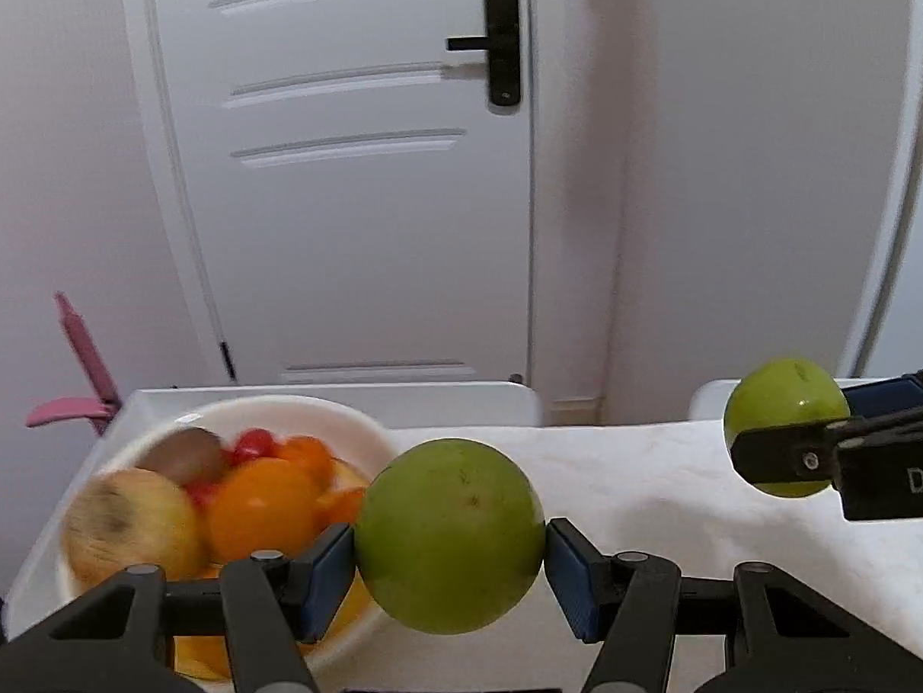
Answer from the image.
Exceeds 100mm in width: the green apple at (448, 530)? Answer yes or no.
no

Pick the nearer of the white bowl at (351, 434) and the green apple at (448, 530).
the green apple

